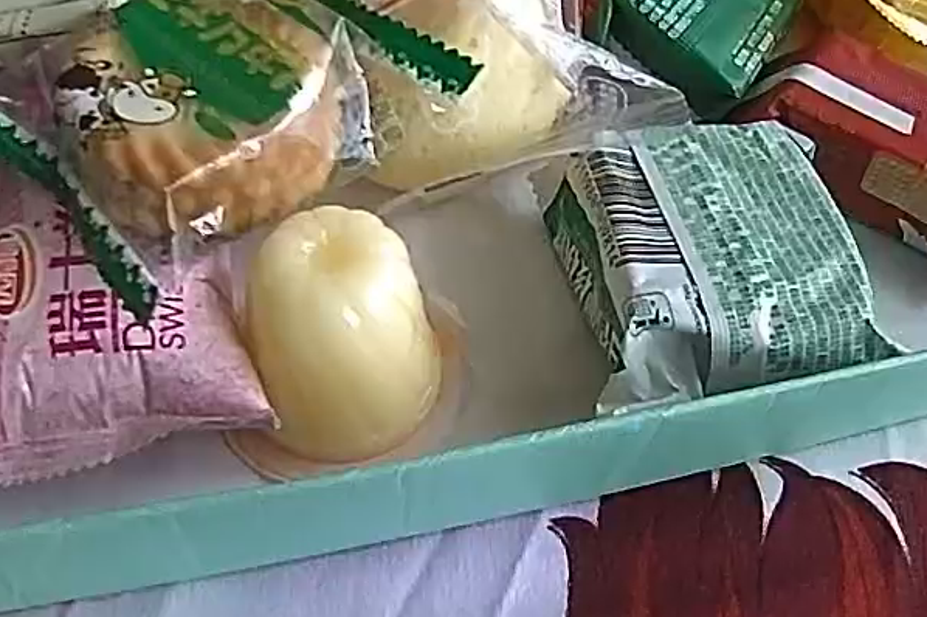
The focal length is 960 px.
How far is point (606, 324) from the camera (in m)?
0.168
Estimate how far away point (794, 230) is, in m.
0.170
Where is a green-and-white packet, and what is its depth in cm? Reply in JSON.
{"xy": [715, 258], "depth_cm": 16.4}
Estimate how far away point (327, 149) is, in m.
0.155
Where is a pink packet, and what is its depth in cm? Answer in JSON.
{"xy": [73, 358], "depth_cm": 14.4}
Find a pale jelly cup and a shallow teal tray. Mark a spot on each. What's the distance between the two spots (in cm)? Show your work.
Pale jelly cup: pixel (343, 320), depth ~ 14.8 cm
Shallow teal tray: pixel (287, 530), depth ~ 14.8 cm
Gap in the image plane ~ 3.4 cm
Depth gap = 14.8 - 14.8 = 0.0 cm
Distance = sqrt(gap in the image plane**2 + depth gap**2) = sqrt(3.4**2 + 0.0**2) = 3.4 cm
